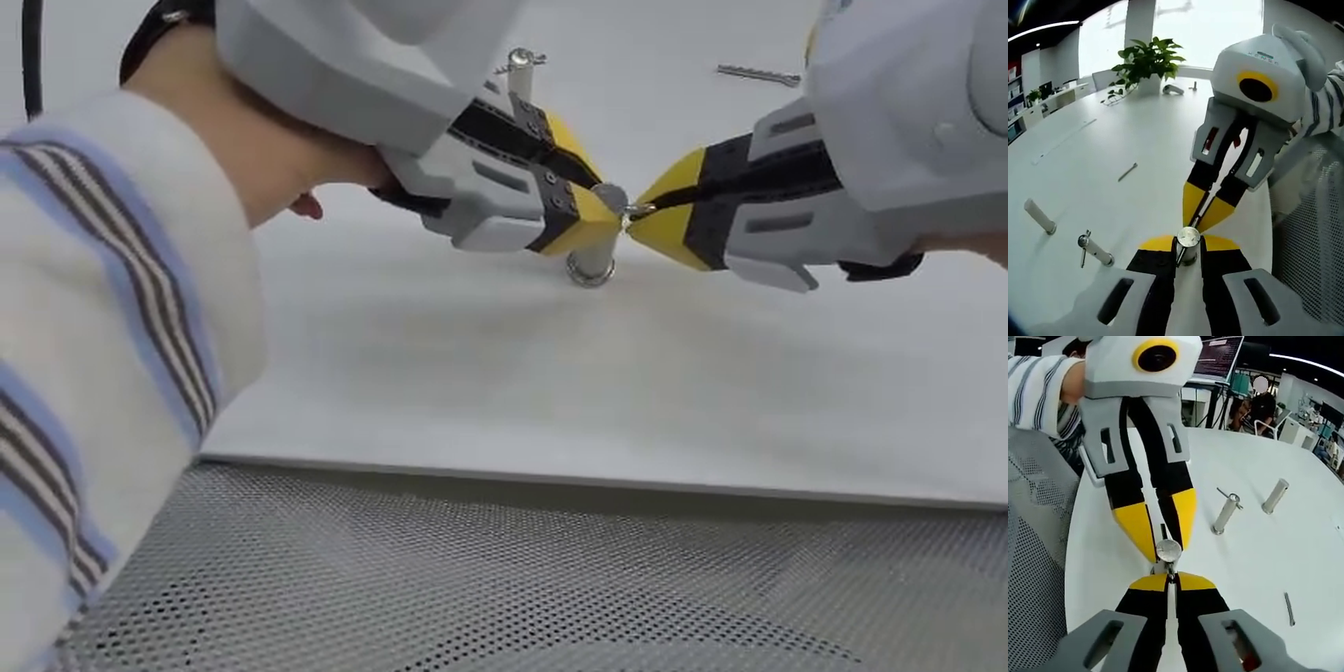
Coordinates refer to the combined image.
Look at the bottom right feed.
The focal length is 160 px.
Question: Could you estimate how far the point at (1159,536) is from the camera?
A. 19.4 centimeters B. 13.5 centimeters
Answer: A

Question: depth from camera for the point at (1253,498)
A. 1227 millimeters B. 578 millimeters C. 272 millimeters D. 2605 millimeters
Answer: C

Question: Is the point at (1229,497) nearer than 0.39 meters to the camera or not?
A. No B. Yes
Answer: B

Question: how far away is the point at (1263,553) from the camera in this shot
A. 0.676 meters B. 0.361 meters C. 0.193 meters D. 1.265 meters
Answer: C

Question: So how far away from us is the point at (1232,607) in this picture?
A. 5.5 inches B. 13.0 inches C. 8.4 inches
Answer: A

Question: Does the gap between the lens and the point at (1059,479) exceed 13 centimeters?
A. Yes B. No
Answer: A

